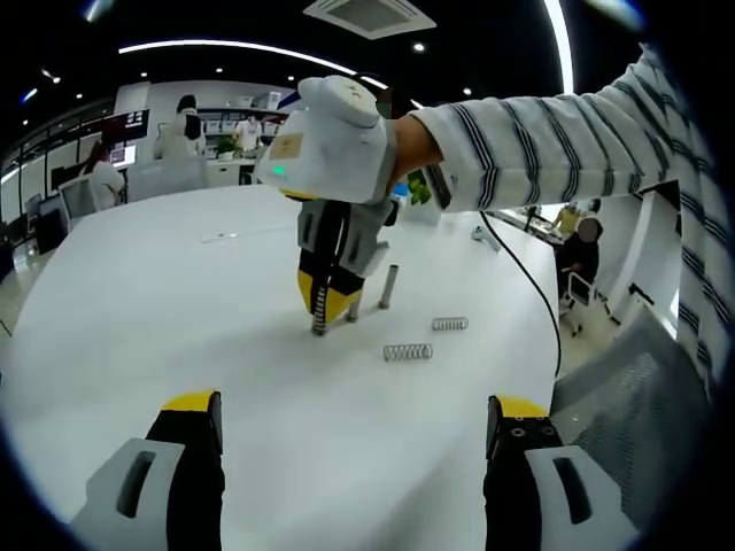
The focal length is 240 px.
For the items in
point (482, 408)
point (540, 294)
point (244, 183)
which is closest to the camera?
point (482, 408)

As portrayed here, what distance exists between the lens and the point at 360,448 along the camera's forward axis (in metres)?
0.151

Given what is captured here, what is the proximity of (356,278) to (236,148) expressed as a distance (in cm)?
386.8

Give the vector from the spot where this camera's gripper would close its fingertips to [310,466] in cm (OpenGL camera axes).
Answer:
(-3.8, -6.6, -1.5)

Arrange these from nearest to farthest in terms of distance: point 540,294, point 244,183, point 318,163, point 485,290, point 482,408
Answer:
1. point 318,163
2. point 482,408
3. point 485,290
4. point 540,294
5. point 244,183

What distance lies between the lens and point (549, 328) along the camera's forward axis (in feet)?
1.146

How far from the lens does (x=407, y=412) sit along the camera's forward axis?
0.607 feet

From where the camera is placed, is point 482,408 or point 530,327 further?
point 530,327

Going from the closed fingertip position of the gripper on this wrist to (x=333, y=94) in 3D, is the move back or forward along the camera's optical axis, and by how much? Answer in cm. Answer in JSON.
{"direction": "back", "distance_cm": 2.6}

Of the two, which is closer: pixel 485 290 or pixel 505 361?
pixel 505 361

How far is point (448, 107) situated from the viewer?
144mm

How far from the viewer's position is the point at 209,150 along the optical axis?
2935 millimetres

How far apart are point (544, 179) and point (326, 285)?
22.6cm

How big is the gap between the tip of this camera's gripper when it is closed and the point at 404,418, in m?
0.089

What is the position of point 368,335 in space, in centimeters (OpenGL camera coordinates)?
(0.7, -5.5, -26.6)

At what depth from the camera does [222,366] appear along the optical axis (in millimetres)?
185

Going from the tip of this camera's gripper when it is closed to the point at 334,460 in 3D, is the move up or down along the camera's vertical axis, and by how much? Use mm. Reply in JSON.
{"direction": "down", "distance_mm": 65}

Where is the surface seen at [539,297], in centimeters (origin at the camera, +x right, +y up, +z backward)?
(42.0, -2.8, -46.2)

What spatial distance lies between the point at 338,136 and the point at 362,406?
0.193 m

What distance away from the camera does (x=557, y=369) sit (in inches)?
10.08

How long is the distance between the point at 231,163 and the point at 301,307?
293.8 cm

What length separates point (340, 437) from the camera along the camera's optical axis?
0.513 feet

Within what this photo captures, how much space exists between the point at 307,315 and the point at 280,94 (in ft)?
21.237

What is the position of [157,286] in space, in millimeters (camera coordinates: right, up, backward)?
(-284, 0, -252)

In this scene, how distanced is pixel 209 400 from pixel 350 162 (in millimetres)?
135

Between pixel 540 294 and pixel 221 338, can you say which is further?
pixel 540 294

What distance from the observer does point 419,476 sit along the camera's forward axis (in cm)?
13.3
